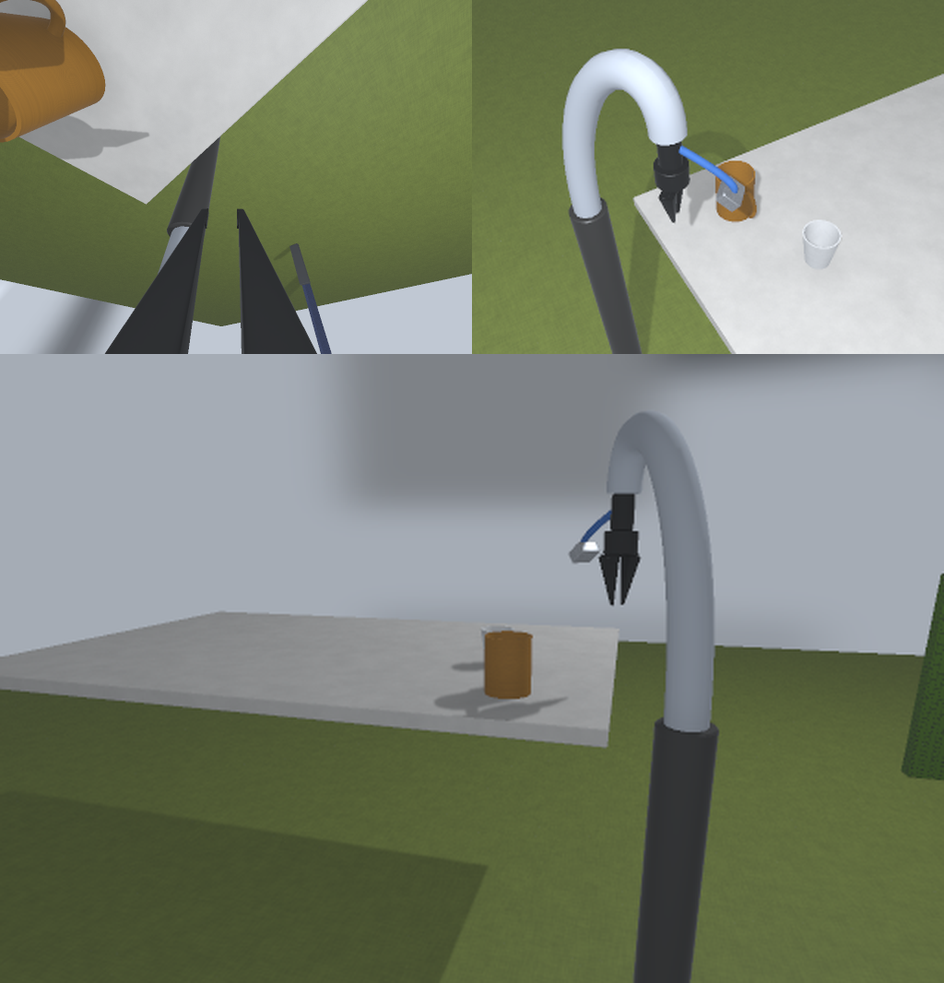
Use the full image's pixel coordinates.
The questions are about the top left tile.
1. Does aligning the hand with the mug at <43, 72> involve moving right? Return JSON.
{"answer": false}
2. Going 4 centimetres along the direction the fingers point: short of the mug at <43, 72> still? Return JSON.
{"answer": true}
